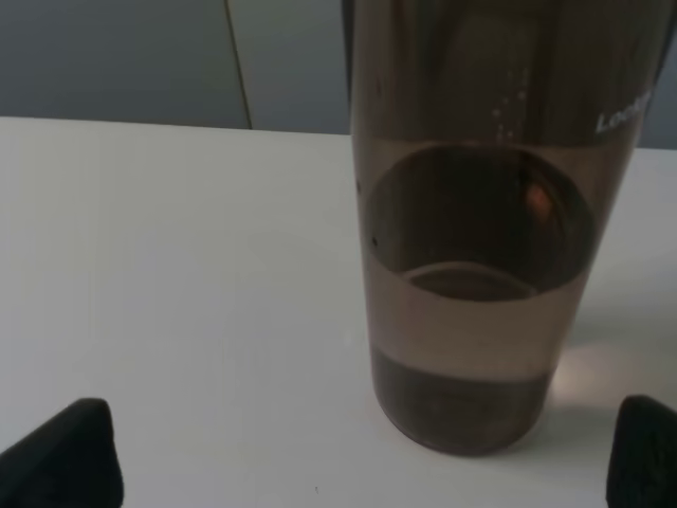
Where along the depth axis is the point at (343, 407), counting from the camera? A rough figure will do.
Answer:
10 inches.
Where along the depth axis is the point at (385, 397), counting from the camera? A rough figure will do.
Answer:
10 inches.
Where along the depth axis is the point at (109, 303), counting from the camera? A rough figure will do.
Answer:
12 inches.
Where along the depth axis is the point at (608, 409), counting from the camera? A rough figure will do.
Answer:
10 inches.
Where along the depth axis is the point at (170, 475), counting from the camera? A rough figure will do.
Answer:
10 inches.
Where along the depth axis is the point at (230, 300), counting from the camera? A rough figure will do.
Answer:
12 inches.
